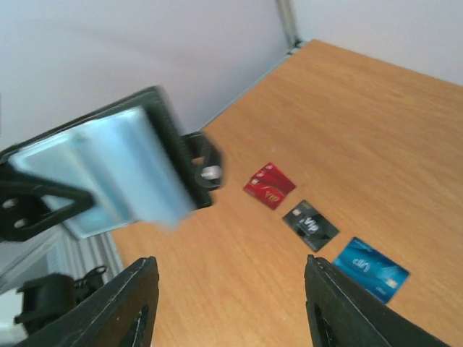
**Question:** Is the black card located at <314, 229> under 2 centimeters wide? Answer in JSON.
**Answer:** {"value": false}

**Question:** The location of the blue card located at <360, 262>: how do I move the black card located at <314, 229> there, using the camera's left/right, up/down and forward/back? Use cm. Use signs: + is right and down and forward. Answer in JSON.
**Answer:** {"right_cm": 5.2, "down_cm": 3.7, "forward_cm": -5.4}

